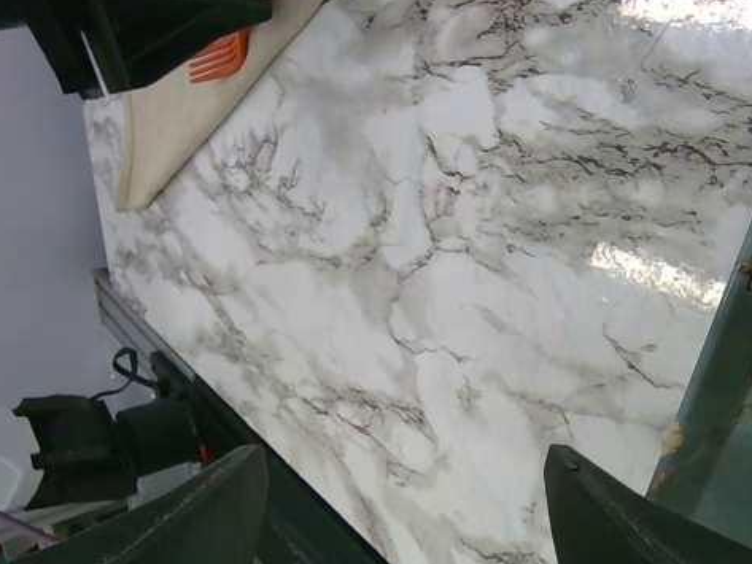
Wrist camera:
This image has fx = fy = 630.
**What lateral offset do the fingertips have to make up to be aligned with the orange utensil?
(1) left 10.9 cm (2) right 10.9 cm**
1

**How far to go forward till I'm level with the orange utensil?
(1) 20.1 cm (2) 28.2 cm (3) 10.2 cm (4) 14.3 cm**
2

